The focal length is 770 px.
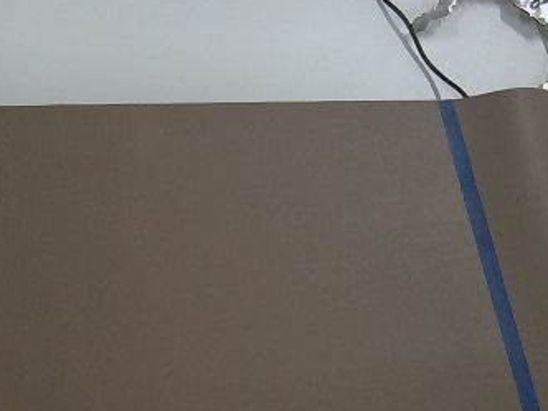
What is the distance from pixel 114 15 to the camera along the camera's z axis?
1.941 ft

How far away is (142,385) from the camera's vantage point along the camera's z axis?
36.7 centimetres

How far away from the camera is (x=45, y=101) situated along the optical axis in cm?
53.9

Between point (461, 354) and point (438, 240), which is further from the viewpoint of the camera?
point (438, 240)

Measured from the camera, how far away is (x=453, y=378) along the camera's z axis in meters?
0.403

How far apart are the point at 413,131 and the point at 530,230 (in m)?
0.091

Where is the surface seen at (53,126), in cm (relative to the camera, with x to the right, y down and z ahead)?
(-11.9, -4.3, 42.0)

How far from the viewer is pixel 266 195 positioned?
16.89 inches

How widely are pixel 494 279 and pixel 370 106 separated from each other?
127 mm

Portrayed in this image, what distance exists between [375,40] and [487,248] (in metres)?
0.252

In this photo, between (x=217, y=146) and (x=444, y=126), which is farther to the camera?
(x=444, y=126)

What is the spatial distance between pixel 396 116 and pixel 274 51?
16.9 centimetres

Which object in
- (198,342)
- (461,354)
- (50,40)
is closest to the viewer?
(198,342)

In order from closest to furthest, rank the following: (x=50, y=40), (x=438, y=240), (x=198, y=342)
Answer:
(x=198, y=342) → (x=438, y=240) → (x=50, y=40)

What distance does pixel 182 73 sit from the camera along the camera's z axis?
1.900ft

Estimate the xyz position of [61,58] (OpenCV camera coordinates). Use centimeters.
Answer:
(-15.3, -10.6, 56.2)

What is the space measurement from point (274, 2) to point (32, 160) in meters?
0.293

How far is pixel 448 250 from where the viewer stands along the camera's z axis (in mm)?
437

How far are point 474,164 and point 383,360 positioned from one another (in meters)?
0.141

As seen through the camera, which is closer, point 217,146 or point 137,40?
point 217,146

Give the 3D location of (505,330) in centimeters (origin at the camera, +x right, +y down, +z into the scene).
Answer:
(12.8, 6.9, 42.2)

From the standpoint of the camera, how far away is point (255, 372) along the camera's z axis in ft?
1.253

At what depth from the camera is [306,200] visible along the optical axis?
43.2cm
